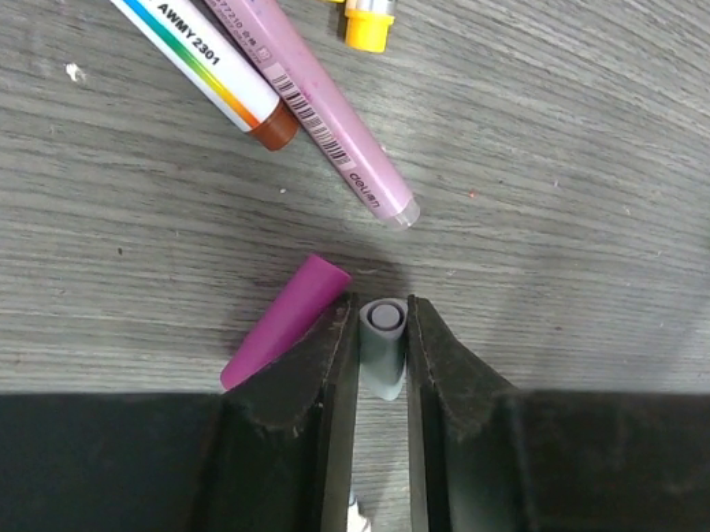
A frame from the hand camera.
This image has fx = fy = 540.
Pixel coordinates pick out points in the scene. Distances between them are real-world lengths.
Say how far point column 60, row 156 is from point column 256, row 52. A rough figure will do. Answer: 4 centimetres
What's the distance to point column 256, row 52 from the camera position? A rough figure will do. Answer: 11 centimetres
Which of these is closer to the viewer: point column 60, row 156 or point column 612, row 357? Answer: Point column 60, row 156
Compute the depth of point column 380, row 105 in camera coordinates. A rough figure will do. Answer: 13 centimetres
